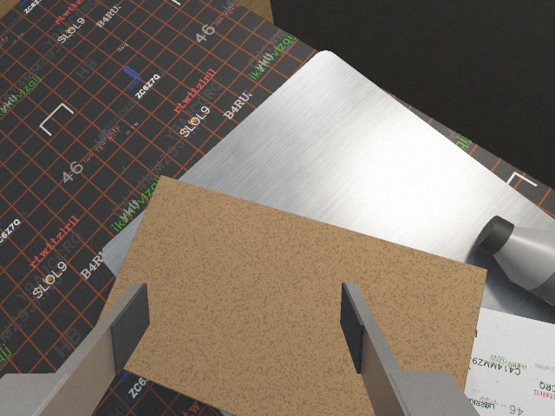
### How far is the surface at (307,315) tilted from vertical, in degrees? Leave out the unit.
90

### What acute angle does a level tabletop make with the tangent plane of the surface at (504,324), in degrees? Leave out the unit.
0

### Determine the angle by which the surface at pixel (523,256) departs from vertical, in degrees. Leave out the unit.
50

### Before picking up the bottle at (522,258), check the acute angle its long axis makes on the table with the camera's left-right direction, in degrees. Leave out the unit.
35

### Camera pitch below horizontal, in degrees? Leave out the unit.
72

